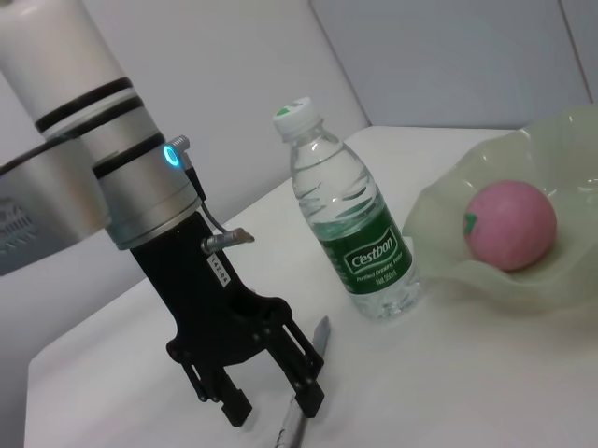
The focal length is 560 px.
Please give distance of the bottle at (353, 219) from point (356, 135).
50.0 cm
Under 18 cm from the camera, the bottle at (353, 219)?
nope
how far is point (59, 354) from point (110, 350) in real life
11.1 cm
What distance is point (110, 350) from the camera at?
65.6 cm
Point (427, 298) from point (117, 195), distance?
25.2 cm
